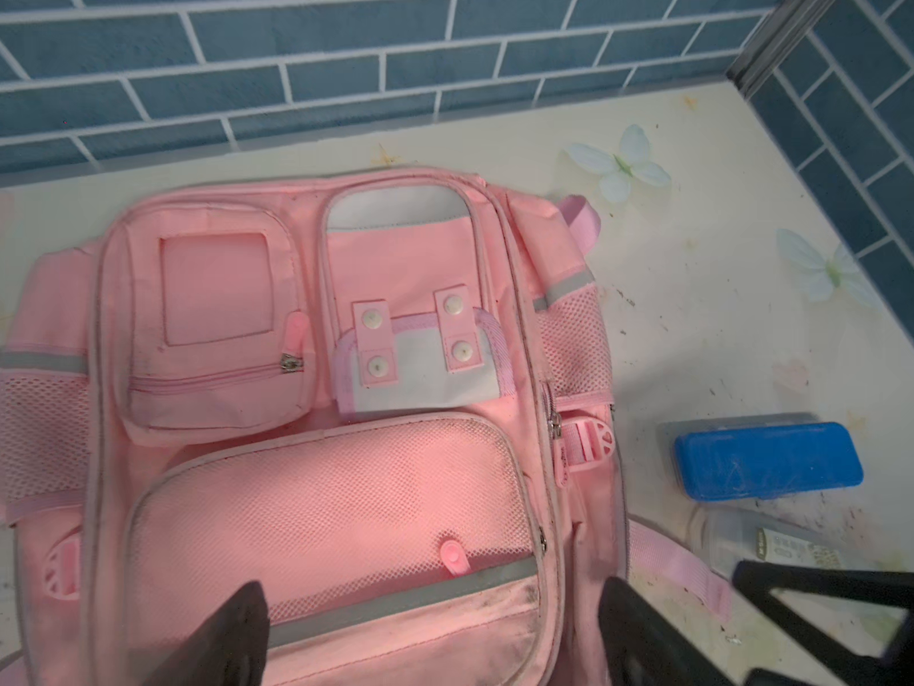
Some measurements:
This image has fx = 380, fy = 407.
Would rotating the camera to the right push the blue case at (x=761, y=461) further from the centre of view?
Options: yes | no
no
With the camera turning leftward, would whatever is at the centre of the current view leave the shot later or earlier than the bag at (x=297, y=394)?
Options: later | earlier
earlier
